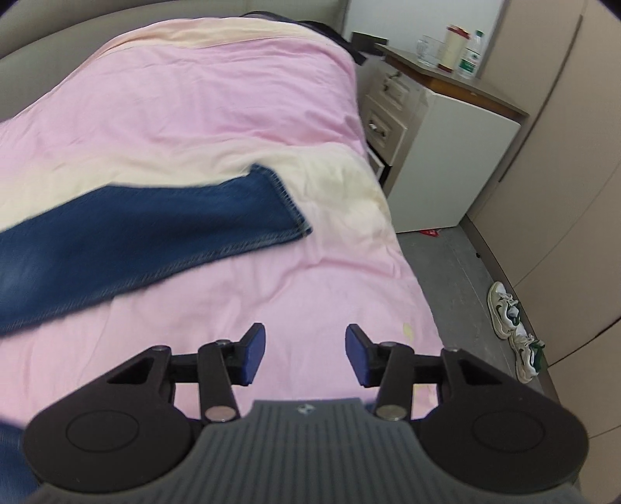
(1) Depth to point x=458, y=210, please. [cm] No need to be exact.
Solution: 135 cm
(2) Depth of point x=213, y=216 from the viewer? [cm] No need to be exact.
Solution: 37 cm
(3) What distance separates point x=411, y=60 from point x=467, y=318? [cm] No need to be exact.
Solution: 105 cm
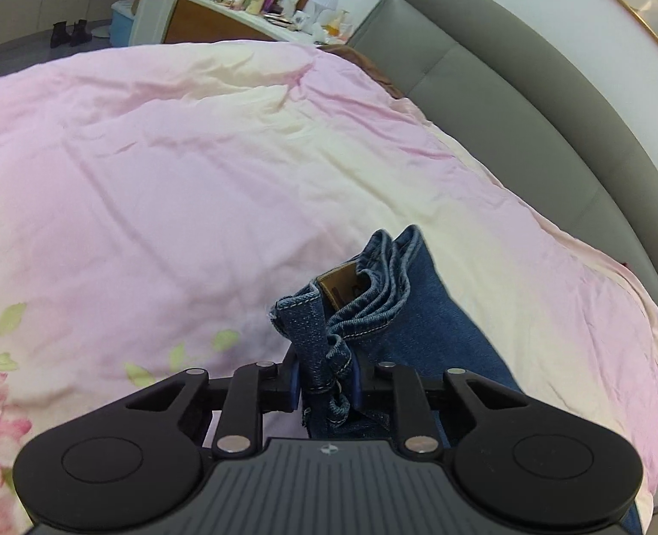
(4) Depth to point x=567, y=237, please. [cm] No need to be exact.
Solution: 70 cm
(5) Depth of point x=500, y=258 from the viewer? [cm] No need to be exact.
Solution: 45 cm
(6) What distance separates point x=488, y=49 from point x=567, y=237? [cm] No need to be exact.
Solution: 68 cm
